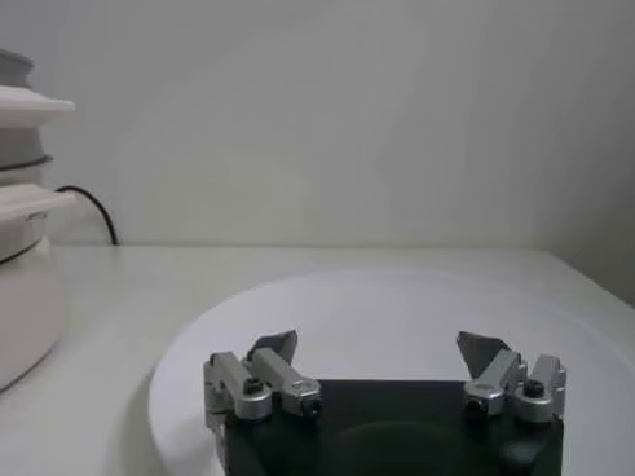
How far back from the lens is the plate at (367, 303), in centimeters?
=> Somewhere near 40.9 centimeters.
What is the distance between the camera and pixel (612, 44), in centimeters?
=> Around 50.9 centimeters.
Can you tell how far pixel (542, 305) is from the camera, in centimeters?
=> Somewhere near 36.2 centimeters.
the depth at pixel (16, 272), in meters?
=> That's 0.311 meters.
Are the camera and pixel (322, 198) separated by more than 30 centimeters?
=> Yes.
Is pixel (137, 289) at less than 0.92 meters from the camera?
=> Yes.
